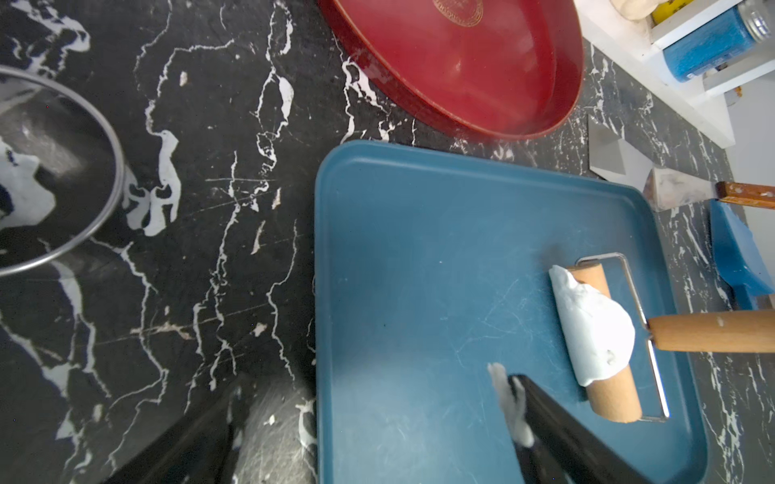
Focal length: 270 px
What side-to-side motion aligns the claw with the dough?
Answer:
16.0 cm right.
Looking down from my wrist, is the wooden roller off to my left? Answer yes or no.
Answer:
No.
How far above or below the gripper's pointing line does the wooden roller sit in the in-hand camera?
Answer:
9.8 cm down.
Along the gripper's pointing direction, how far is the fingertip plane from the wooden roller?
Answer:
6.8 cm.
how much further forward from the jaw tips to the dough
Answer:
9.1 cm.
